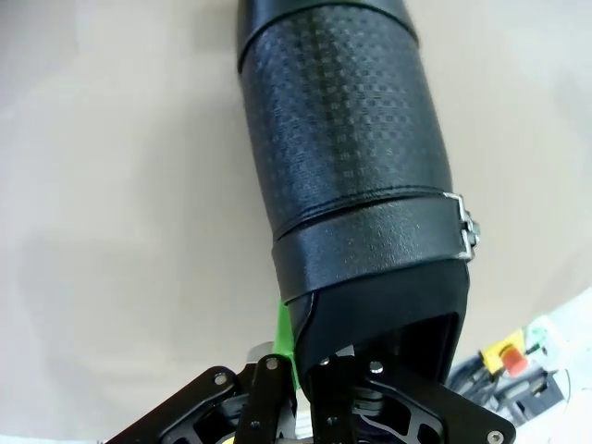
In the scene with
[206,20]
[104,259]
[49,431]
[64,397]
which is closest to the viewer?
[206,20]

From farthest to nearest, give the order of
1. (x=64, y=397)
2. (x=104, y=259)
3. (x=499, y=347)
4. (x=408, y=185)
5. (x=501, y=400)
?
1. (x=501, y=400)
2. (x=499, y=347)
3. (x=64, y=397)
4. (x=104, y=259)
5. (x=408, y=185)

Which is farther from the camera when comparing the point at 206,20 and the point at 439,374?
the point at 206,20

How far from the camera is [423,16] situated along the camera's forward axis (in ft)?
0.49

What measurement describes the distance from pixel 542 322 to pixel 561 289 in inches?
10.28

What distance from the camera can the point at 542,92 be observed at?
178 millimetres

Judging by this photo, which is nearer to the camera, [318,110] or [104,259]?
[318,110]

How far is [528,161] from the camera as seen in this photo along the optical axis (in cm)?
20.2

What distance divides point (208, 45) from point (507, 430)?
0.19m

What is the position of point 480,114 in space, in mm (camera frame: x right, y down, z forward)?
(115, -71, 181)

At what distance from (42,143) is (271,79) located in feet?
0.46

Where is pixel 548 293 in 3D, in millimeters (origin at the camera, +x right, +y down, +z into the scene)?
(265, 70, 280)

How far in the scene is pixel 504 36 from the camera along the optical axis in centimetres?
15.8

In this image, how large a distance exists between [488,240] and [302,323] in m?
0.19

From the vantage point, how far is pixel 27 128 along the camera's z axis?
0.466 ft

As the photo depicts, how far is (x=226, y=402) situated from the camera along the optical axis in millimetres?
97

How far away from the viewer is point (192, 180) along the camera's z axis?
0.17 metres

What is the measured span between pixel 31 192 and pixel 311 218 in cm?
17.5

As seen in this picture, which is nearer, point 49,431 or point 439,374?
point 439,374

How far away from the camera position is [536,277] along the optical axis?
0.863 ft

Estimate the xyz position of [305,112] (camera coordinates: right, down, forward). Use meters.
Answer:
(0.003, -0.039, 0.109)

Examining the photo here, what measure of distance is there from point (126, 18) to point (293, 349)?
17.1 cm

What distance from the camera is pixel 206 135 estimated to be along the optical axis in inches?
6.51
